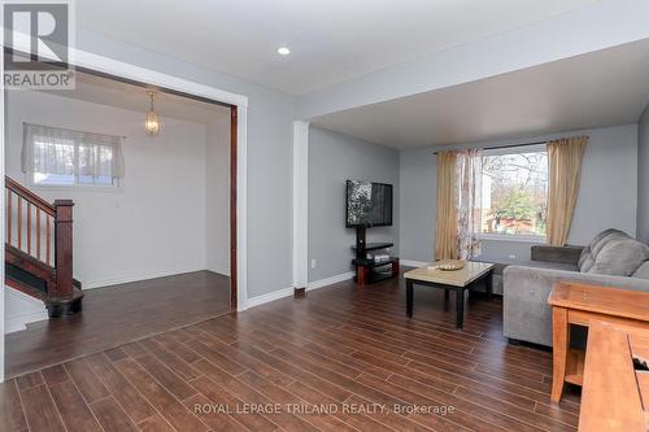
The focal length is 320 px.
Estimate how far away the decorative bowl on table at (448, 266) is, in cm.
386.8
